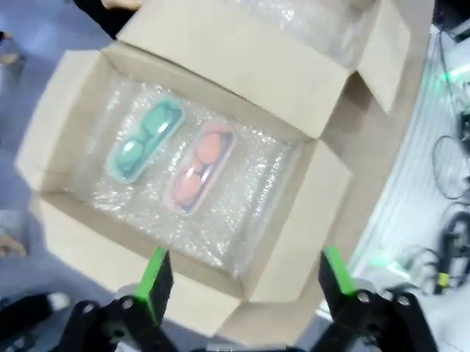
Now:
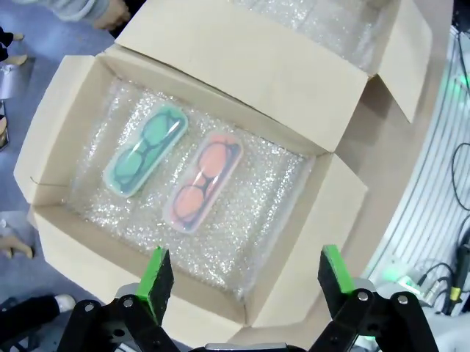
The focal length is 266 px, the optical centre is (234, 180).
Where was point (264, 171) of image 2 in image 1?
[256, 159]
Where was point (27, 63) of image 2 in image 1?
[18, 62]
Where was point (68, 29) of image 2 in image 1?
[60, 29]
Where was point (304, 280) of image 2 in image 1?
[295, 256]
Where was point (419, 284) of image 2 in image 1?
[407, 268]
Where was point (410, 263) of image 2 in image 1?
[397, 249]
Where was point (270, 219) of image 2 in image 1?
[262, 203]
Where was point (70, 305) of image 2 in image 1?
[66, 303]
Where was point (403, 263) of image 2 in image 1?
[390, 248]
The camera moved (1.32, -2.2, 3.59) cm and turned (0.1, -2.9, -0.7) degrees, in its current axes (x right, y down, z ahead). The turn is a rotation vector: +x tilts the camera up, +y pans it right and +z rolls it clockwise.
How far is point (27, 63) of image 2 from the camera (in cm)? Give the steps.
Same point in image 1: (18, 62)
Lens distortion: too large to triangulate
Estimated depth: about 130.8 cm
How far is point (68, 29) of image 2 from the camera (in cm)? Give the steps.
Same point in image 1: (60, 29)
Lens distortion: too large to triangulate
Estimated depth: about 132.0 cm
